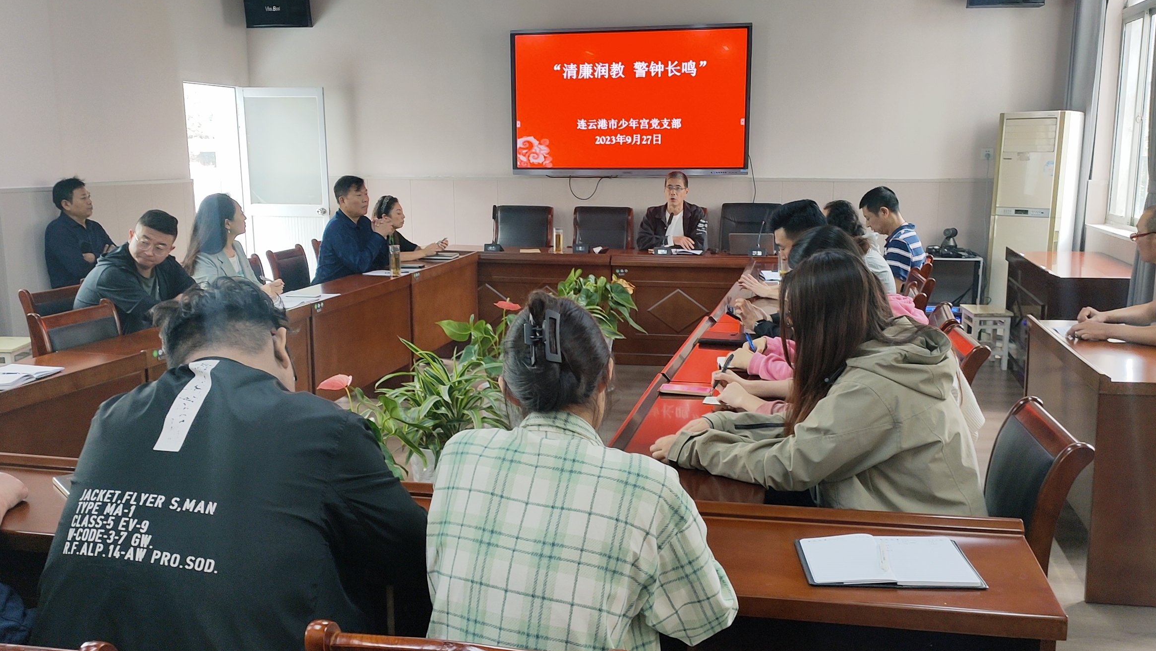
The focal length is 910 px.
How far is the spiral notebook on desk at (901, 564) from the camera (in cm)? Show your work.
Edges: (799, 558), (969, 562)
Physical size ~ 26.0 cm
Size in the image = sqrt((969 - 799)**2 + (562 - 558)**2) = 170 px
Depth = focal length * physical size / size in the image = 910 * 26.0 / 170 = 139.2 cm
